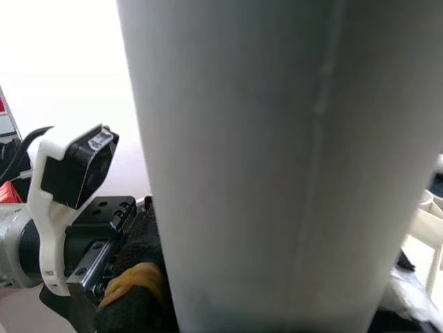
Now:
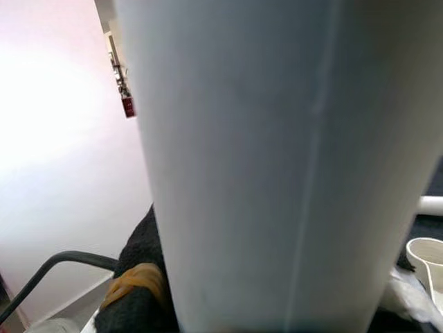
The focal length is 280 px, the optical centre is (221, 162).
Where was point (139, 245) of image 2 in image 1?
on the gripper
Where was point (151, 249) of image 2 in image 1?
on the gripper
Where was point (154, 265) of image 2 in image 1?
on the gripper
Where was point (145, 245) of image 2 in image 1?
on the gripper
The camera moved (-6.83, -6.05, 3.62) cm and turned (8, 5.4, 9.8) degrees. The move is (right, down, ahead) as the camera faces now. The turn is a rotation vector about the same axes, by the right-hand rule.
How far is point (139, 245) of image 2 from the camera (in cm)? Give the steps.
Same point in image 1: it moves with the camera, so can't triangulate
Depth ≈ 7.6 cm
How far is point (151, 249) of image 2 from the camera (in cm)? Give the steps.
Same point in image 1: it moves with the camera, so can't triangulate
Depth ≈ 7.4 cm
